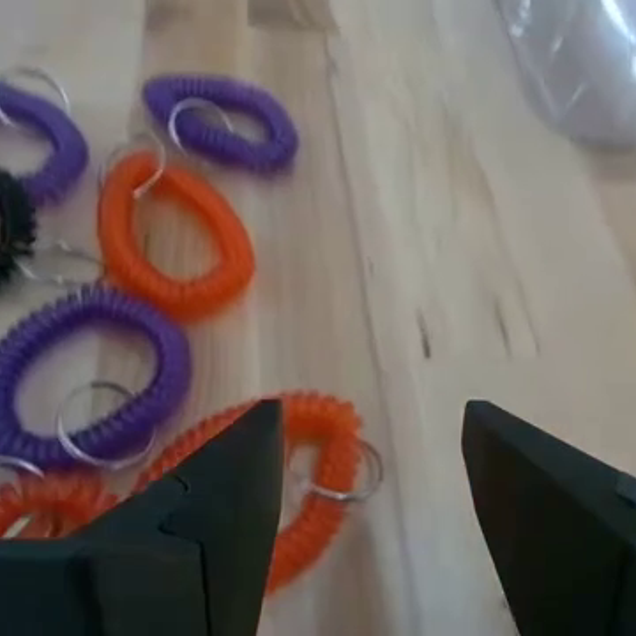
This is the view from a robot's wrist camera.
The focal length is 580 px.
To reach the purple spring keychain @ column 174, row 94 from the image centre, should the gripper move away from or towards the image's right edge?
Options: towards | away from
away from
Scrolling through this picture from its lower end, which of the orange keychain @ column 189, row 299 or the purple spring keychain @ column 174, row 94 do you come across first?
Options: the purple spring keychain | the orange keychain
the orange keychain
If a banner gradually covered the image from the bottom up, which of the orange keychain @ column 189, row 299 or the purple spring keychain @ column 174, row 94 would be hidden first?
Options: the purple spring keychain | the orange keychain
the orange keychain
